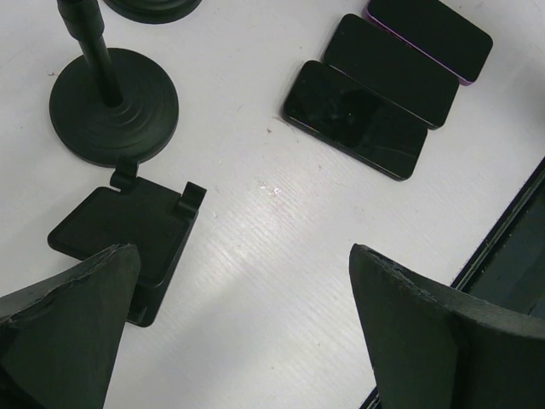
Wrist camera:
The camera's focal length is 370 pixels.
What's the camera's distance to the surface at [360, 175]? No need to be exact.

~38 cm

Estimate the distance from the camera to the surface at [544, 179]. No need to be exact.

~43 cm

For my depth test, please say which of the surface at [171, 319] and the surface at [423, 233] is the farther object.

the surface at [423, 233]

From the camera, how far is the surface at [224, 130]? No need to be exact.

~35 cm

